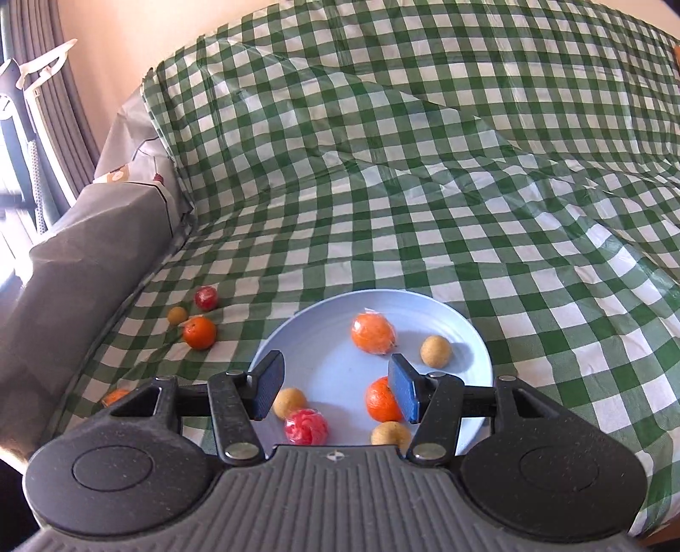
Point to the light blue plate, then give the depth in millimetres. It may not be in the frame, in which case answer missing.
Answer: [467, 331], 252mm
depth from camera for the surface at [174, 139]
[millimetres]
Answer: About 577mm.
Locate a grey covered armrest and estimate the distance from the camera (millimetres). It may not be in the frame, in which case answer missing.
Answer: [85, 237], 363mm
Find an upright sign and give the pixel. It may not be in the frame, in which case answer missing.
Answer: missing
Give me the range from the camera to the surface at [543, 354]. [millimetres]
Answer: About 237mm.
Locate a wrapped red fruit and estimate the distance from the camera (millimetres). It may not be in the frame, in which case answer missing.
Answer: [305, 427], 212mm
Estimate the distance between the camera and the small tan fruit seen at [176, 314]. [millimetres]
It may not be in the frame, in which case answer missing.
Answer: About 373mm.
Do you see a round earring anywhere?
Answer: Nope.
